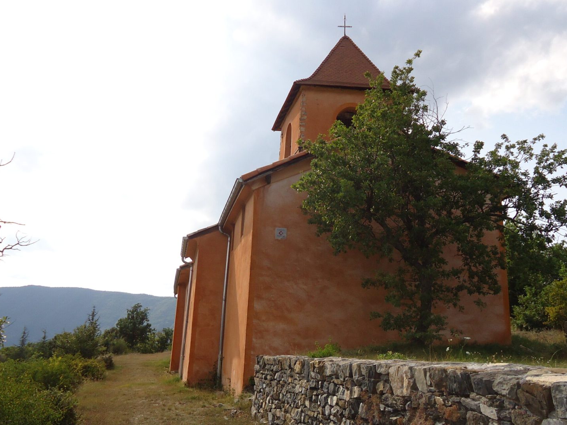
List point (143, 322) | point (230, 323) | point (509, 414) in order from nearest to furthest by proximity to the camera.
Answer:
point (509, 414) < point (230, 323) < point (143, 322)

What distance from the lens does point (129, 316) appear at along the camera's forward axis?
4139cm

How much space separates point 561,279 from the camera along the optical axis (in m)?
18.6

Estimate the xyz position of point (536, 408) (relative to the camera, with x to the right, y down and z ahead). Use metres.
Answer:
(1.66, 1.28, 3.09)

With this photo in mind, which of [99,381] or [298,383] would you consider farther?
[99,381]

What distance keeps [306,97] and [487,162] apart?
704 centimetres

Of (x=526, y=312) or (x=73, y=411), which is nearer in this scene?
(x=73, y=411)

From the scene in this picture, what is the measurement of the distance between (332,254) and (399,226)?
7.01 feet

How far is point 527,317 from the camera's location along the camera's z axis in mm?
18287

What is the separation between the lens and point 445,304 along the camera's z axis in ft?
39.9

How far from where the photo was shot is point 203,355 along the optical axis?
14.8 m

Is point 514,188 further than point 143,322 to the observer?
No

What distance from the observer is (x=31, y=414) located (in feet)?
20.8

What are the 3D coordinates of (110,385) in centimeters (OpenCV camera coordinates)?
(-628, 626, 1674)

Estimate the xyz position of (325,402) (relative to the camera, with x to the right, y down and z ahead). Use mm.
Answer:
(582, 2618, 6431)

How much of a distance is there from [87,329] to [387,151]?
892 inches

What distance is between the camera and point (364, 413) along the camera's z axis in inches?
207

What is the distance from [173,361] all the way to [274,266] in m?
11.1

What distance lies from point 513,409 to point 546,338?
11.8 meters

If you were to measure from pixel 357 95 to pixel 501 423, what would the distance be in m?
13.9

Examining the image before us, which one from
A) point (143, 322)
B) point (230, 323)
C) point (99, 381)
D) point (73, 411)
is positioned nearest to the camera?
point (73, 411)

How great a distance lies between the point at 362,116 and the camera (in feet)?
35.5

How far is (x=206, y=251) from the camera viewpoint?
15.8 meters
